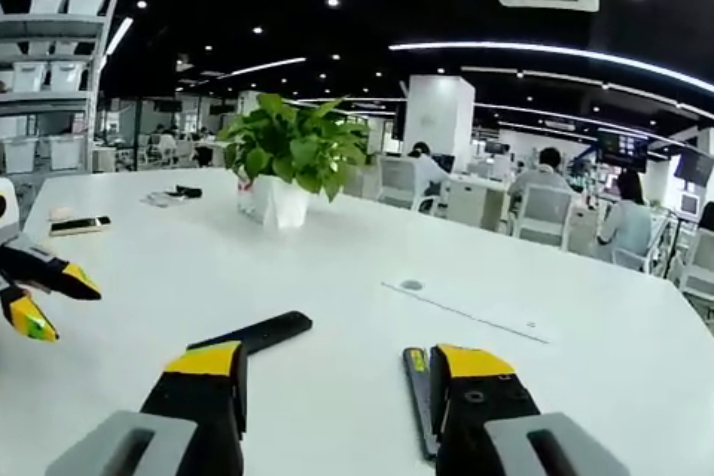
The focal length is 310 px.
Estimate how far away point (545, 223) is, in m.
2.146
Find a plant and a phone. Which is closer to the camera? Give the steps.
Plant: pixel (307, 145), depth ≈ 65.1 cm
Phone: pixel (75, 226), depth ≈ 54.1 cm
Compare the depths: 54.1 < 65.1
Answer: phone
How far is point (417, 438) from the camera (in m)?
0.202
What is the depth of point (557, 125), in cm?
489.4
